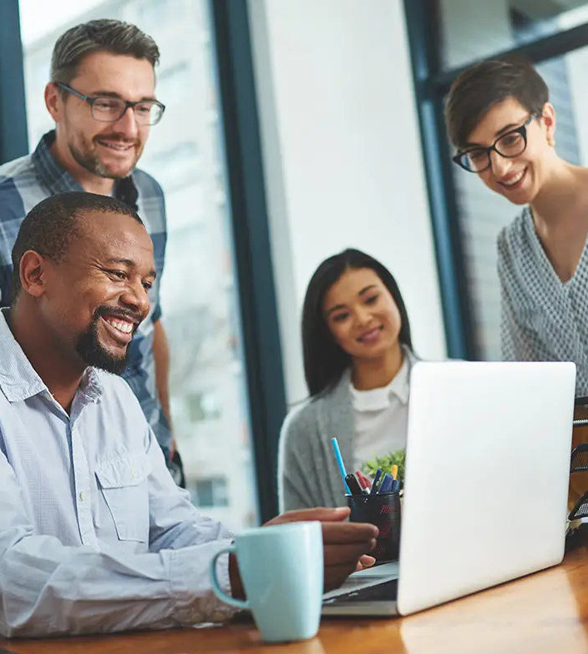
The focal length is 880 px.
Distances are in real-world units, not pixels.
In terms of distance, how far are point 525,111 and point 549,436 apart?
1.30 meters

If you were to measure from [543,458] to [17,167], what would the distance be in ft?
4.18

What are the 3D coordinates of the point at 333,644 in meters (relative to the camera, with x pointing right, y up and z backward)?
(0.04, -0.31, -0.86)

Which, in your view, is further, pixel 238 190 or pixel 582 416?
pixel 238 190

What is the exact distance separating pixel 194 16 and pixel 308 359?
119 centimetres

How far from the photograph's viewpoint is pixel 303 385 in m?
2.75

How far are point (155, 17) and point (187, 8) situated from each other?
0.71 ft

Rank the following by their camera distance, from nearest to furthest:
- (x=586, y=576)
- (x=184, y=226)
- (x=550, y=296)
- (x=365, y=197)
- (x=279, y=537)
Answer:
(x=279, y=537), (x=586, y=576), (x=550, y=296), (x=184, y=226), (x=365, y=197)

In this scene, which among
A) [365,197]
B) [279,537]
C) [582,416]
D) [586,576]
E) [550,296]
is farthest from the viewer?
[365,197]

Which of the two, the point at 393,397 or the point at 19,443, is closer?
the point at 19,443

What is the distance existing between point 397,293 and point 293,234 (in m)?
0.55

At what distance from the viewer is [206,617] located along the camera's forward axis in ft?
3.29

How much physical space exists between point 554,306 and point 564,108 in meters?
0.84

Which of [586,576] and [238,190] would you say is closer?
[586,576]

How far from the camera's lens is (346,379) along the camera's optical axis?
91.4 inches

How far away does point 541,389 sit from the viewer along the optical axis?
1139 millimetres

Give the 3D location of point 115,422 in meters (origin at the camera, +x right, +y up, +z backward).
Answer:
(-0.30, -0.16, -1.47)

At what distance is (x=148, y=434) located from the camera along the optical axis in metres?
1.54

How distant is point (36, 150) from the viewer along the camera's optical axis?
1902 mm

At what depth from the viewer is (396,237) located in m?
3.05

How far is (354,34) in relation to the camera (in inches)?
120

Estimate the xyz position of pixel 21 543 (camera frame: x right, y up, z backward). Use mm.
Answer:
(-330, -262, -1060)

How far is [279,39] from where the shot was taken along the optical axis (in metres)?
2.84
